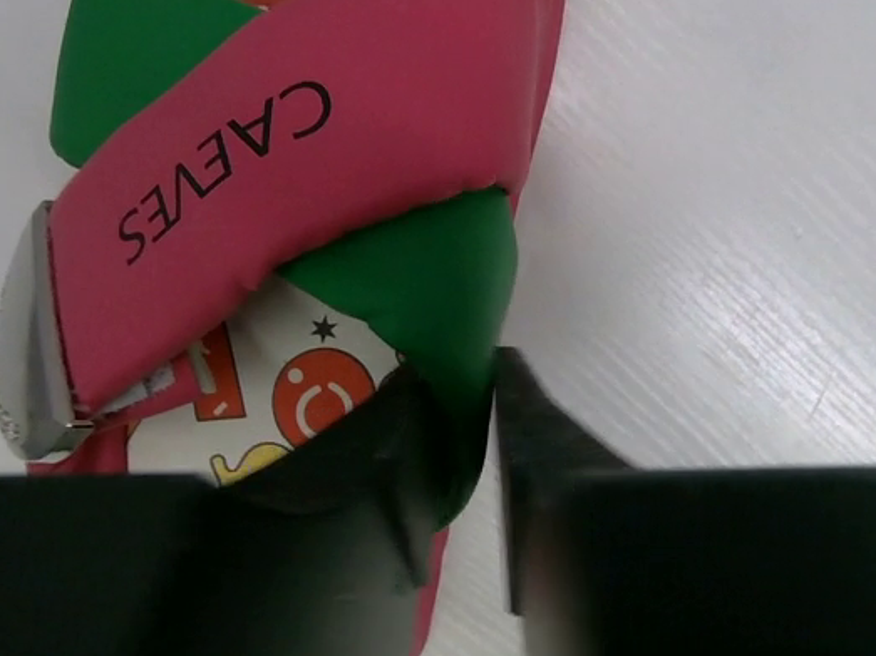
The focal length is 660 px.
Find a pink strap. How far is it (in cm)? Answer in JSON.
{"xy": [372, 101], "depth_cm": 9.9}
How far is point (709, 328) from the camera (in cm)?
18.7
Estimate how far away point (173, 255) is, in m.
0.105
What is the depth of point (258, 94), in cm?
10.1
